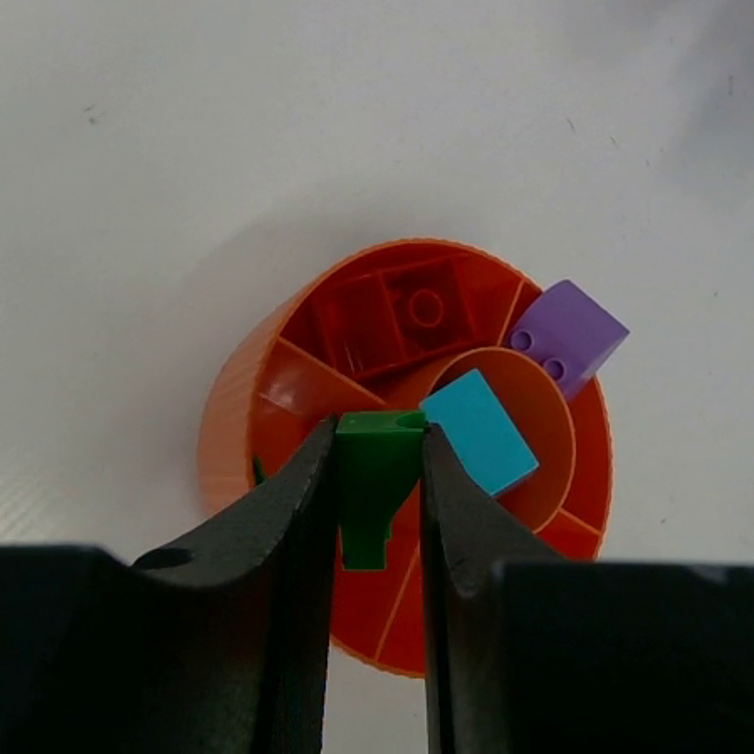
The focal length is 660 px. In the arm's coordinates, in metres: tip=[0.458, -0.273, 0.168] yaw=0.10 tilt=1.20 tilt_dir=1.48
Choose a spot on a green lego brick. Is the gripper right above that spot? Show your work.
Green lego brick: at (368, 502)
Where the gripper would land: (381, 433)
Offset right in the picture ≈ -0.004 m
Offset up in the picture ≈ -0.016 m
Picture right, in the arm's axes = (cos(yaw), sin(yaw)) = (cos(0.10), sin(0.10)) = (0.995, 0.100)
Picture up, in the arm's axes = (-sin(yaw), cos(yaw)) = (-0.100, 0.995)
Move = offset right × picture right + offset up × picture up = -0.004 × (0.995, 0.100) + (-0.016) × (-0.100, 0.995) = (-0.002, -0.016) m
Target = tip + move = (0.458, -0.273) + (-0.002, -0.016) = (0.456, -0.289) m
Length of the move = √((-0.002)² + (-0.016)²) = 0.016 m
Lined up (within 0.02 m)? 0.016 < 0.02, so yes
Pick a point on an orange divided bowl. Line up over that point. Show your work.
Orange divided bowl: at (234, 410)
Where the gripper would land: (381, 433)
Offset right in the picture ≈ -0.022 m
Offset up in the picture ≈ 0.015 m
Picture right, in the arm's axes = (cos(yaw), sin(yaw)) = (cos(0.10), sin(0.10)) = (0.995, 0.100)
Picture up, in the arm's axes = (-sin(yaw), cos(yaw)) = (-0.100, 0.995)
Move = offset right × picture right + offset up × picture up = -0.022 × (0.995, 0.100) + 0.015 × (-0.100, 0.995) = (-0.023, 0.013) m
Target = tip + move = (0.458, -0.273) + (-0.023, 0.013) = (0.435, -0.260) m
Length of the move = √((-0.023)² + 0.013²) = 0.026 m
Lined up already (within 0.02 m)? 0.026 ≥ 0.02, so no
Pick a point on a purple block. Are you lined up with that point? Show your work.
Purple block: at (570, 336)
Where the gripper would land: (381, 433)
Offset right in the picture ≈ 0.090 m
Offset up in the picture ≈ 0.048 m
Picture right, in the arm's axes = (cos(yaw), sin(yaw)) = (cos(0.10), sin(0.10)) = (0.995, 0.100)
Picture up, in the arm's axes = (-sin(yaw), cos(yaw)) = (-0.100, 0.995)
Move = offset right × picture right + offset up × picture up = 0.090 × (0.995, 0.100) + 0.048 × (-0.100, 0.995) = (0.085, 0.057) m
Target = tip + move = (0.458, -0.273) + (0.085, 0.057) = (0.543, -0.216) m
Length of the move = √(0.085² + 0.057²) = 0.102 m
Lined up (within 0.02 m)? 0.102 ≥ 0.02, so no
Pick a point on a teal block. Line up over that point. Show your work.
Teal block: at (477, 432)
Where the gripper would land: (381, 433)
Offset right in the picture ≈ 0.033 m
Offset up in the picture ≈ 0.005 m
Picture right, in the arm's axes = (cos(yaw), sin(yaw)) = (cos(0.10), sin(0.10)) = (0.995, 0.100)
Picture up, in the arm's axes = (-sin(yaw), cos(yaw)) = (-0.100, 0.995)
Move = offset right × picture right + offset up × picture up = 0.033 × (0.995, 0.100) + 0.005 × (-0.100, 0.995) = (0.032, 0.008) m
Target = tip + move = (0.458, -0.273) + (0.032, 0.008) = (0.490, -0.265) m
Length of the move = √(0.032² + 0.008²) = 0.033 m
Lined up already (within 0.02 m)? 0.033 ≥ 0.02, so no
